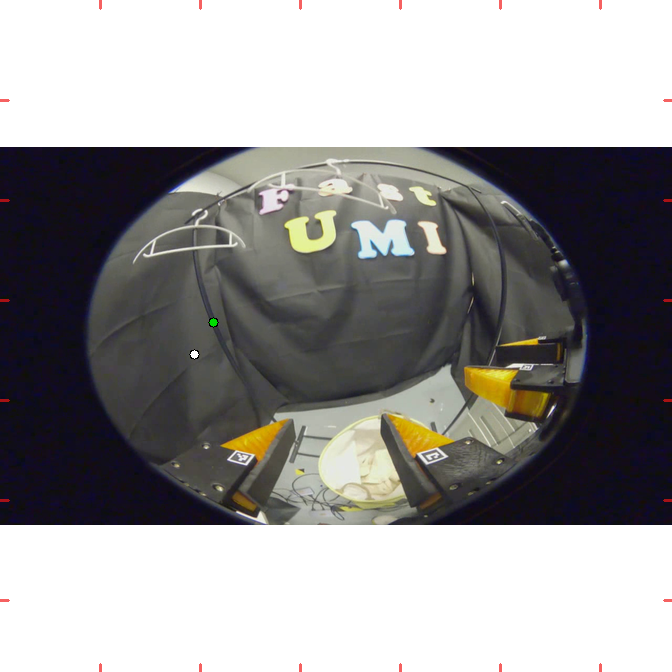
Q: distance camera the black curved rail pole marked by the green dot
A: ~47.8 cm.
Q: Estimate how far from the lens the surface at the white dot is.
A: ~68.1 cm.
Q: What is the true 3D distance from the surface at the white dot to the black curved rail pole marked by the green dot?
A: ~43.3 cm.
